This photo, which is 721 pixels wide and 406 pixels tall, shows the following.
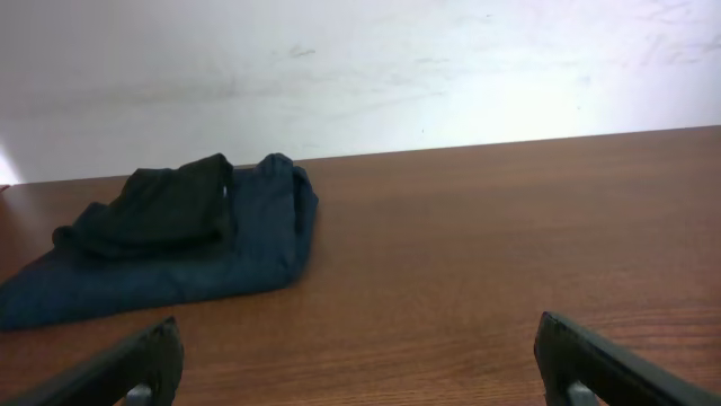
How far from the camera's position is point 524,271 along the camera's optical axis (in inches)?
14.08

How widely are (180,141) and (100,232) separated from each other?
0.28m

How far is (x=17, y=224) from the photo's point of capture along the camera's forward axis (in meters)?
0.50

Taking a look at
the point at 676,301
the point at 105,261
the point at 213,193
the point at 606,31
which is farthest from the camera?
the point at 606,31

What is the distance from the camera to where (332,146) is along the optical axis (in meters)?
0.62

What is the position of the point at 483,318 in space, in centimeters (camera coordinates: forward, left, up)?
(31.1, -10.4, -9.8)

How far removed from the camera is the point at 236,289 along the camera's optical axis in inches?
13.21

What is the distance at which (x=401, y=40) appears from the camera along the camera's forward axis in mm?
541

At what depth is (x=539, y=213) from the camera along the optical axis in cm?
44.1

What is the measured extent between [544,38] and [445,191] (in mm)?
287

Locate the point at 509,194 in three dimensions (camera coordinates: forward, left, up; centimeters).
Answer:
(48.2, -19.5, 1.2)

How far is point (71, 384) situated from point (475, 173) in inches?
21.01

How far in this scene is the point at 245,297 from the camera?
350 mm

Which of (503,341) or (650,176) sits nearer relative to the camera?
(503,341)

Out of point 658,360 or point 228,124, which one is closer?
point 658,360

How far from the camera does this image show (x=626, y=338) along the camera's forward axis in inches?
11.18

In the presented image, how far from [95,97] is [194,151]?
0.16m

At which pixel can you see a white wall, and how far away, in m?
(361, 68), 0.559 m
